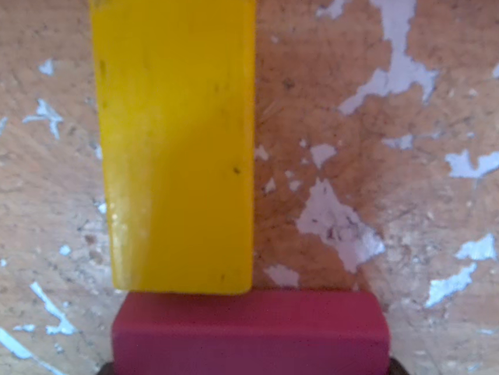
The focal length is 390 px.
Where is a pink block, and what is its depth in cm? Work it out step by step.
Pixel: (264, 364)
Edges: (114, 360), (387, 367)
Span in the image = √((387 − 114)² + (367 − 360)²) = 273 px
Actual span ≈ 5.9 cm
Depth = focal length × actual span / span in the image = 390 × 5.9 / 273 = 8.4 cm
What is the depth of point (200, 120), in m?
0.074
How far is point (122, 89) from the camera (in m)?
0.073
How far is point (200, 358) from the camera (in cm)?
8.4
